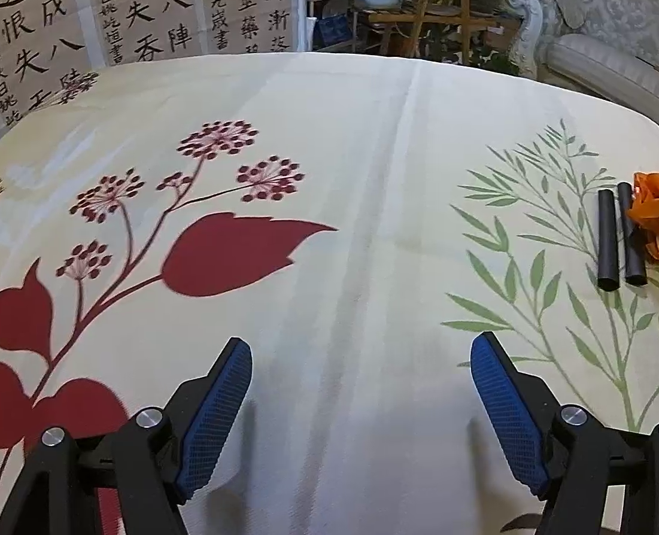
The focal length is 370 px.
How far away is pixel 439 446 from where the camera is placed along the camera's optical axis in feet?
0.372

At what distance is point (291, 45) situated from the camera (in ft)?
3.286

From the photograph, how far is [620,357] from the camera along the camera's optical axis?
125 mm

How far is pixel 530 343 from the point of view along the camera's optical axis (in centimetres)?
13.6

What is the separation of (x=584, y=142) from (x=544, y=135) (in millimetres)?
42

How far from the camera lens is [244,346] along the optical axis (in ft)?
0.375

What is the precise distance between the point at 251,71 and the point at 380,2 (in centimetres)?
102.2

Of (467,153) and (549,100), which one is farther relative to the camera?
(549,100)

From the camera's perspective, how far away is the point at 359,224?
7.16 inches

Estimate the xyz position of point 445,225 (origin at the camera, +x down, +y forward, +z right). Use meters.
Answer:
(-0.021, 0.181, 0.059)

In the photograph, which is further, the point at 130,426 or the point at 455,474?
the point at 455,474

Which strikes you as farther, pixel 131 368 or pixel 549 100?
pixel 549 100

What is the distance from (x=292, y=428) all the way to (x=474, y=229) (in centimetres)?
12.9

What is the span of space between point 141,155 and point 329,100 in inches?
5.96

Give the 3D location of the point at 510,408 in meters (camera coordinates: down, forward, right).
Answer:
(0.037, 0.081, 0.046)

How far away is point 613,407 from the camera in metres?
0.112

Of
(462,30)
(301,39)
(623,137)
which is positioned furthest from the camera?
(462,30)

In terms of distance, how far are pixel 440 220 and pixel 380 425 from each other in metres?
0.109

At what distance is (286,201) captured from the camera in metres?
0.194

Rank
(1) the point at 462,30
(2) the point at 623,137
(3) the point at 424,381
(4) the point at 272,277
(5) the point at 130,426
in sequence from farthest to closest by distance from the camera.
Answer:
1. (1) the point at 462,30
2. (2) the point at 623,137
3. (4) the point at 272,277
4. (3) the point at 424,381
5. (5) the point at 130,426

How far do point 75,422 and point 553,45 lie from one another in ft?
5.995

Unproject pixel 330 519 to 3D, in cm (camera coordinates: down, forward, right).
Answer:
(8.2, 9.9, -0.2)

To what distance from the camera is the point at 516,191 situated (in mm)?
199
